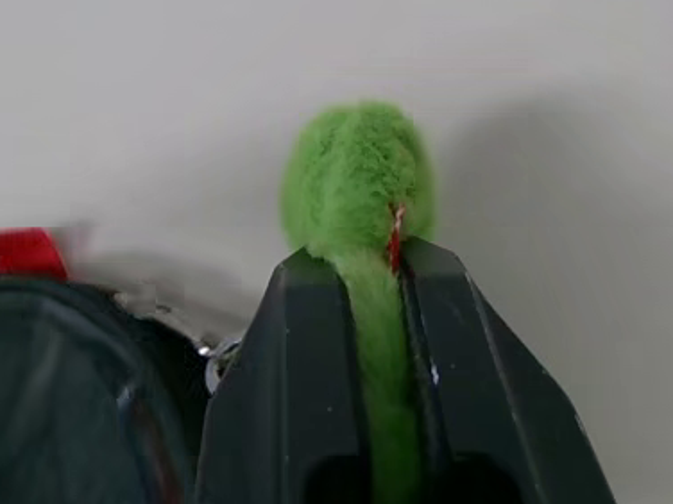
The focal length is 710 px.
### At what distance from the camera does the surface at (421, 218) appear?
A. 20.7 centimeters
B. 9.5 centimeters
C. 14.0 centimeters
B. 9.5 centimeters

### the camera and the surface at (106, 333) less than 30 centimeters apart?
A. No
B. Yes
B. Yes

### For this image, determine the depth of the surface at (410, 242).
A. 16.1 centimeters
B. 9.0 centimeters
B. 9.0 centimeters

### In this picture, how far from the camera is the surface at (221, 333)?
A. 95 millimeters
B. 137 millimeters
B. 137 millimeters

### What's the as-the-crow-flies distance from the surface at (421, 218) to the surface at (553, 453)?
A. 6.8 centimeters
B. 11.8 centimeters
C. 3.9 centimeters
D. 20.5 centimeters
C. 3.9 centimeters

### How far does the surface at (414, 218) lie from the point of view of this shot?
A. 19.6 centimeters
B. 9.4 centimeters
B. 9.4 centimeters

